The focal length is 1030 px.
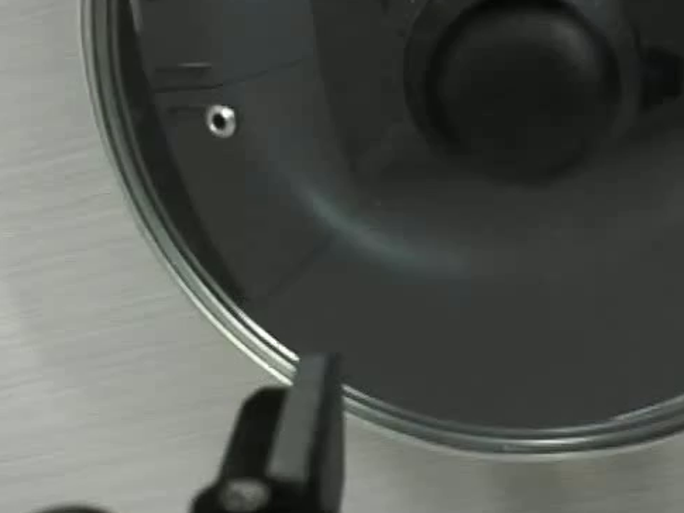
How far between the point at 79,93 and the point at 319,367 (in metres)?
0.29

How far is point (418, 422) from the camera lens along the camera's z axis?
33.5 cm

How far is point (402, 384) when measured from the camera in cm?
34.4

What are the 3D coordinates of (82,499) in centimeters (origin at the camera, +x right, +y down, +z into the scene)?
(-11.8, 11.2, 48.5)

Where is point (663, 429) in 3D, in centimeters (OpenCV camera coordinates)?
(10.0, 5.4, 31.3)

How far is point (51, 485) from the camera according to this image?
484 mm

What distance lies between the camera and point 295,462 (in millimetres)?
124

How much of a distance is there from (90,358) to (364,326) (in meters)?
0.15

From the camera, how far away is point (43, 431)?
0.47 m

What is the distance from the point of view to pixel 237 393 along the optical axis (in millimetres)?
454

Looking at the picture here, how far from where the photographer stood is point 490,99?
238 mm

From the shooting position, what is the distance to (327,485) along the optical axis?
13.0 centimetres

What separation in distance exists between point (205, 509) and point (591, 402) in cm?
23.3

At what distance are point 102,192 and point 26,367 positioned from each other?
91 millimetres

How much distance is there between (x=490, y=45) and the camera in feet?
0.77

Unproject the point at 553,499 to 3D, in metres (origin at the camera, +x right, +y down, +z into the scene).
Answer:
(0.096, 0.110, 0.459)
